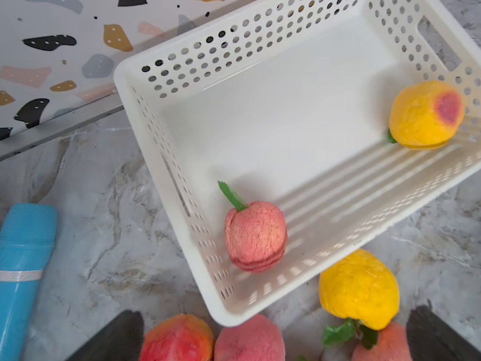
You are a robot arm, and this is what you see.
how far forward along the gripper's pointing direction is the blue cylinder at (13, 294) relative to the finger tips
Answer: 0.116 meters
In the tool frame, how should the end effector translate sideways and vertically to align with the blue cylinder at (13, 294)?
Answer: Left: 0.245 meters; down: 0.125 meters
